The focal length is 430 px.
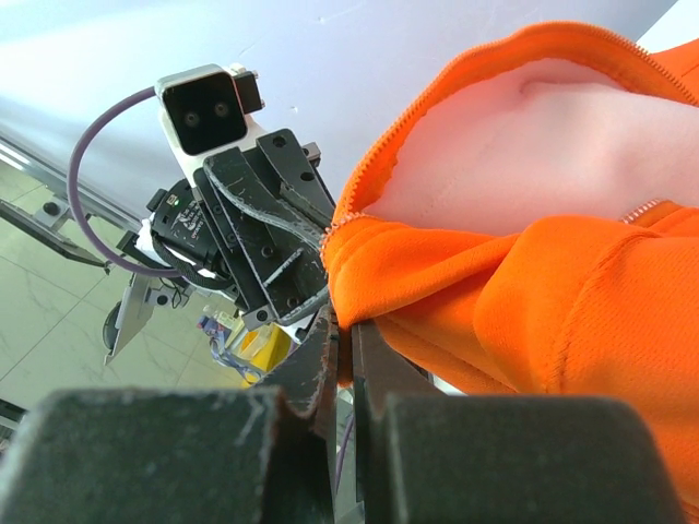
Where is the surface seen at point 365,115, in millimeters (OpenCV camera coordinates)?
(23, -242, 686)

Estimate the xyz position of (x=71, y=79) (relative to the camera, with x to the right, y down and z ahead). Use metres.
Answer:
(-0.466, -0.310, 0.700)

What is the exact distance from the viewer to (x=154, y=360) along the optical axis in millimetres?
2691

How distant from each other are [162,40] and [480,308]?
72.1cm

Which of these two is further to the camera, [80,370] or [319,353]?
[80,370]

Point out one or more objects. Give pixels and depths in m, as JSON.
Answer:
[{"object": "jacket", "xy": [524, 251], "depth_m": 0.126}]

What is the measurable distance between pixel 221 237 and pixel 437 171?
133 mm

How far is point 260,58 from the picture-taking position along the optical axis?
655 mm

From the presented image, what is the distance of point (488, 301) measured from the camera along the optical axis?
0.411 feet

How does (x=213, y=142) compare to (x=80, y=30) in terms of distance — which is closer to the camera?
(x=213, y=142)

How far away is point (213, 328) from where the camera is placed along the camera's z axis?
2.42 meters

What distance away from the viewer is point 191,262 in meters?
0.32

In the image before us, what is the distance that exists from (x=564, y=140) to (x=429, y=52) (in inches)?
20.35

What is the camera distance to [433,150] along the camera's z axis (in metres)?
0.18

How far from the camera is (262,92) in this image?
680 mm

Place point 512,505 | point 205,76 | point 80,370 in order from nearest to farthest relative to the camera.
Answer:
point 512,505, point 205,76, point 80,370

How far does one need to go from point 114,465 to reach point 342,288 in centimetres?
10.0

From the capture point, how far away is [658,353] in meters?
0.10
